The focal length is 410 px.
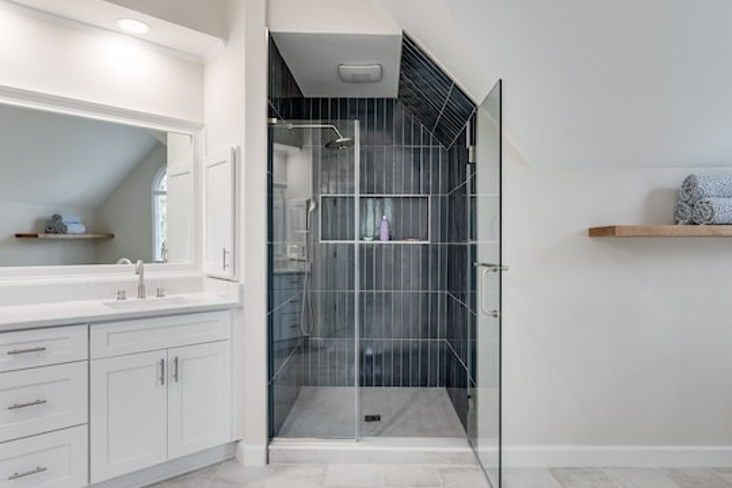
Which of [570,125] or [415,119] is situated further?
[415,119]

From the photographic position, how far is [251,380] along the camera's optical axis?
237 cm

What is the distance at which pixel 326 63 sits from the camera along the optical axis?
9.25 feet

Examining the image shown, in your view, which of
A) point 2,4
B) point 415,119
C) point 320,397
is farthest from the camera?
point 415,119

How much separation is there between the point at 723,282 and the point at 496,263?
4.85 feet

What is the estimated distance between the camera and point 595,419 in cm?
238

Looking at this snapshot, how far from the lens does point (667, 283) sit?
7.80ft

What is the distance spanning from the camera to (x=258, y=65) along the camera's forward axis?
236 cm

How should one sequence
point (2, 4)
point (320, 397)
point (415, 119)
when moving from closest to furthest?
point (2, 4)
point (320, 397)
point (415, 119)

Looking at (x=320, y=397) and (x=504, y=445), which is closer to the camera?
(x=504, y=445)

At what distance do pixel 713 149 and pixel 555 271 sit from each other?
102cm

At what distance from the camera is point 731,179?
7.20 ft

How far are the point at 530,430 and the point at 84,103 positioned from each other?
3.17 metres

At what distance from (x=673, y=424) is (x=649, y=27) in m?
2.13

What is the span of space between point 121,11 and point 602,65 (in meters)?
2.41

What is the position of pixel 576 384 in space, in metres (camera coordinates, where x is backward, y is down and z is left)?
(-2.38, 0.80, -1.21)

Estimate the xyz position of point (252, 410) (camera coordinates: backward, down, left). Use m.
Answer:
(-2.36, 0.95, 0.65)

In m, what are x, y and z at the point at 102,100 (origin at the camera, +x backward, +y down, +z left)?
(-2.38, -0.84, 1.55)

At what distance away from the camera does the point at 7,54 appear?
2.08 meters

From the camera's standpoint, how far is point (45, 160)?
2306 mm

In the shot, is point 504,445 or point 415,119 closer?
point 504,445

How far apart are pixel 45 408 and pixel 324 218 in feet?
5.53

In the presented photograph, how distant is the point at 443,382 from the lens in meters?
3.56
